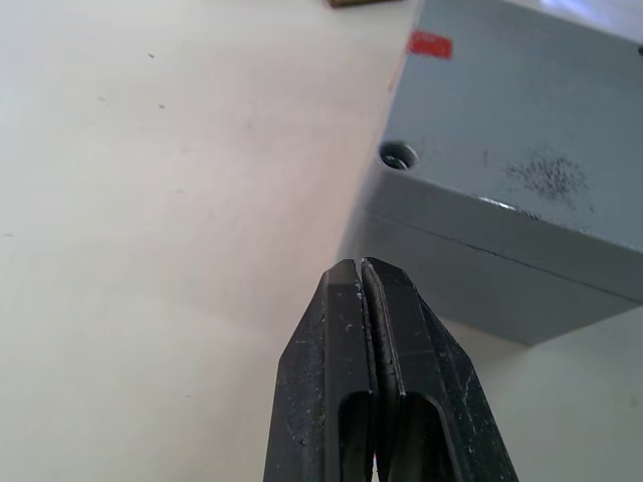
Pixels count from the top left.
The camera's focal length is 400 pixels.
Could you tell me how far apart pixel <198, 294> and pixel <485, 124> really are? Use cm. Leave out the unit.

9.2

Could you tell me how far apart pixel <561, 51> and pixel <604, 181> really are? Use cm. Leave out the unit.

4.3

Could you tell me how far apart pixel <291, 232> and pixel <226, 172> really are? Use cm. Leave out the unit.

3.4

Work out how far pixel <561, 51> is from the camera's viewpoint. Use cm. Leave out the unit.

10.6

Which is closest to the camera between pixel <604, 181> and pixel <226, 172>?

pixel <604, 181>

Is pixel <198, 294> at less than 9 cm from the camera?

no

From this vantage point, how far off is pixel <238, 138>? Use cm. Leave out the unit.

15.2

What distance is pixel <485, 124> from the camera at? Use cm. Leave out the unit.

8.9

